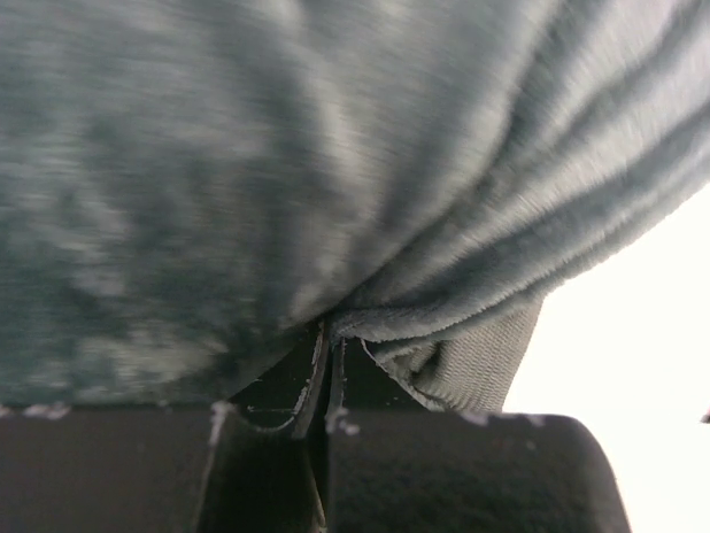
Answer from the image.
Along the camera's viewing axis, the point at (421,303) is 13.7 centimeters out.
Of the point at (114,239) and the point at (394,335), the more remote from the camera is the point at (394,335).
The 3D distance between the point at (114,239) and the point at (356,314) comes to 6.7 centimeters.
